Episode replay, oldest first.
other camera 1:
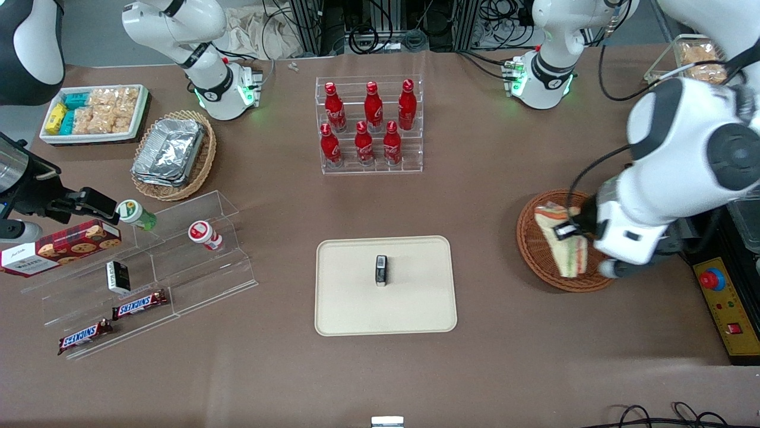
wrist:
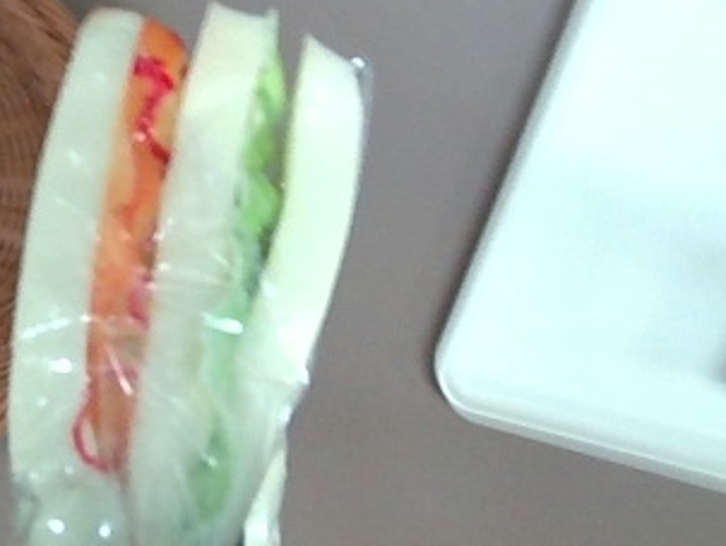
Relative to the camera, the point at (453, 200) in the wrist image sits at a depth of 50.1 cm.
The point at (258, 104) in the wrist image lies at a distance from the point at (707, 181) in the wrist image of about 41.8 cm.
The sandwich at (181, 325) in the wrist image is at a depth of 12.5 cm.
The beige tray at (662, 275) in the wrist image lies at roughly 53.0 cm from the camera.
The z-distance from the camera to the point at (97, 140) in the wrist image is 13.7 cm.
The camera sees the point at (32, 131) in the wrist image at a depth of 44.7 cm.
